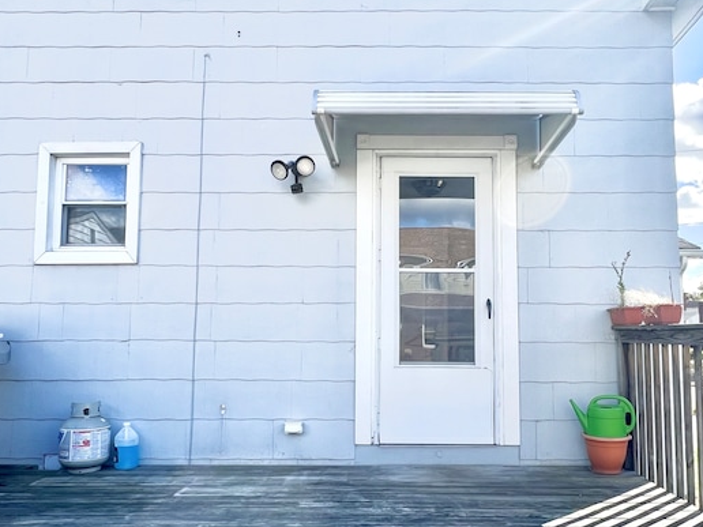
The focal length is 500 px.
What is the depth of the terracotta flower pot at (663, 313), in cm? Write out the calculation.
Edge pixels: (644, 314), (682, 314)
Real size ≈ 22.9 cm
Apparent size = 682 - 644 = 38 px
Distance = focal length * real size / apparent size = 500 * 22.9 / 38 = 301.3 cm
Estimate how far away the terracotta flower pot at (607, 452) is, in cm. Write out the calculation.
Edge pixels: (583, 437), (631, 437)
Real size ≈ 29.1 cm
Apparent size = 631 - 583 = 48 px
Distance = focal length * real size / apparent size = 500 * 29.1 / 48 = 303.1 cm
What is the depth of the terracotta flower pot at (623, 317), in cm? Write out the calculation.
Edge pixels: (609, 316), (644, 316)
Real size ≈ 21.7 cm
Apparent size = 644 - 609 = 35 px
Distance = focal length * real size / apparent size = 500 * 21.7 / 35 = 310.0 cm
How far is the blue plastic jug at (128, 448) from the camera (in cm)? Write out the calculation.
Edge pixels: (126, 421), (126, 470)
Real size ≈ 31.0 cm
Apparent size = 470 - 421 = 49 px
Distance = focal length * real size / apparent size = 500 * 31.0 / 49 = 316.3 cm
